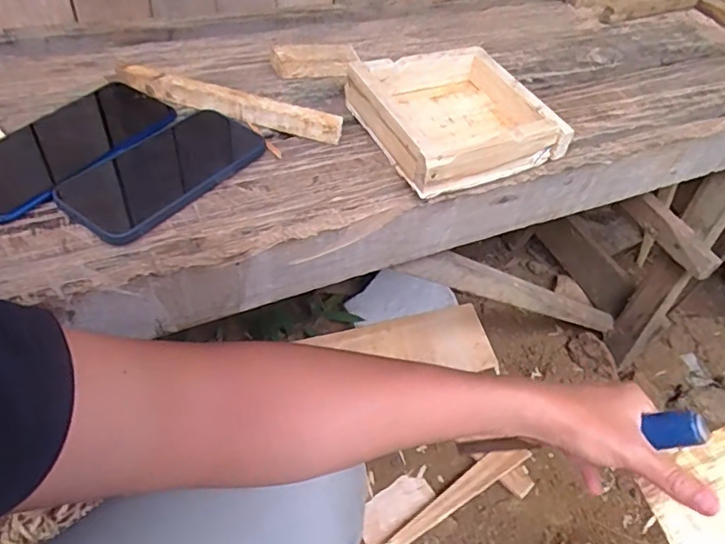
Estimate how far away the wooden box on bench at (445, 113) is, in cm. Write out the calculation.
Edges: (359, 122), (566, 123)
True size ≈ 19.1 cm
Apparent size = √((566 − 359)² + (123 − 122)²) = 207 px
Focal length ≈ 550 px
Depth = focal length × true size ÷ apparent size = 550 × 19.1 ÷ 207 = 50.7 cm
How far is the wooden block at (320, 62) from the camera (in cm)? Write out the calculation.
Edges: (271, 63), (359, 59)
True size ≈ 9.1 cm
Apparent size = √((359 − 271)² + (63 − 59)²) = 88 px
Depth = focal length × true size ÷ apparent size = 550 × 9.1 ÷ 88 = 56.9 cm
